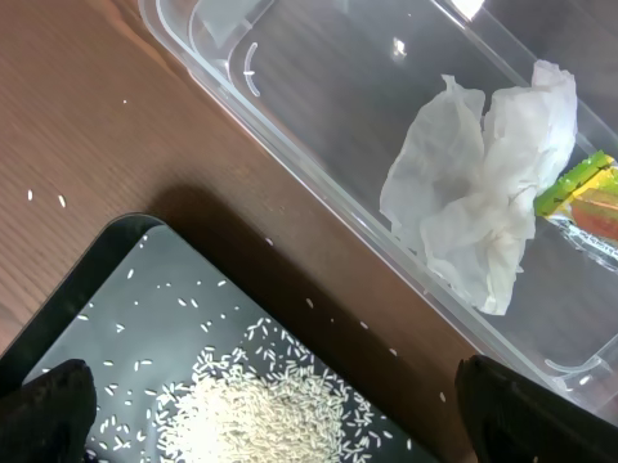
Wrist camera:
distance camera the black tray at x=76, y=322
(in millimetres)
261 millimetres
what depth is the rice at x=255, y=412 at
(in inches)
10.6 inches
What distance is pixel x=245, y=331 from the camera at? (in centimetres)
26.5 centimetres
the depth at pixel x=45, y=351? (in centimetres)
26.0 centimetres
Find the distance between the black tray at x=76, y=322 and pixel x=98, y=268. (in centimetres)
4.6 centimetres
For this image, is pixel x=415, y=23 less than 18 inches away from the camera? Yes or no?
yes
